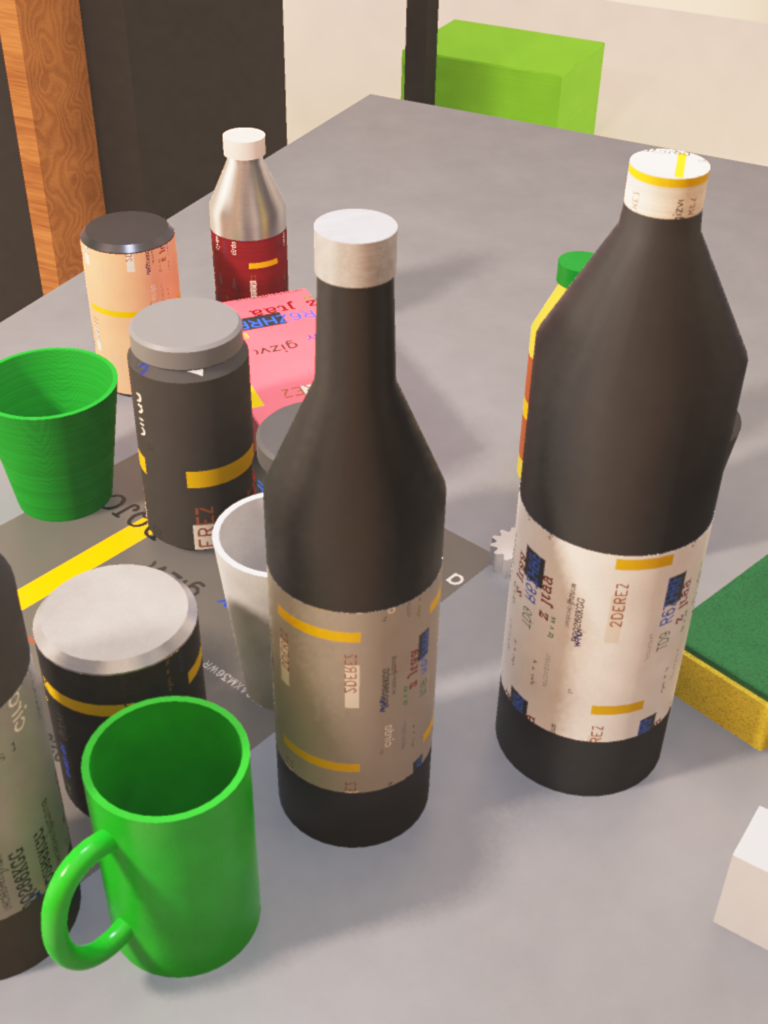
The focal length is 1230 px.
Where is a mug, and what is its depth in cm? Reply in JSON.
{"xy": [164, 863], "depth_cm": 48.4}
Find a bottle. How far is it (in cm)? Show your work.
Location: (247, 222)
Endpoints: (242, 128), (253, 296)
Apparent size = sqrt((253 - 242)^2 + (296 - 128)^2) = 168 px
True size ≈ 12.1 cm
Distance from the camera = focal length * true size / apparent size = 1230 * 12.1 / 168 = 88.6 cm
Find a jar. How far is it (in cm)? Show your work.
Location: (191, 416)
Endpoints: (183, 298), (204, 550)
Apparent size = sqrt((204 - 183)^2 + (550 - 298)^2) = 253 px
True size ≈ 15.4 cm
Distance from the camera = focal length * true size / apparent size = 1230 * 15.4 / 253 = 74.9 cm
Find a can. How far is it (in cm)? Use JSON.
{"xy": [126, 278], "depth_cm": 85.0}
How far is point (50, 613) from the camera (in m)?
0.554
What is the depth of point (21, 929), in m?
0.517
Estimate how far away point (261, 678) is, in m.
0.644
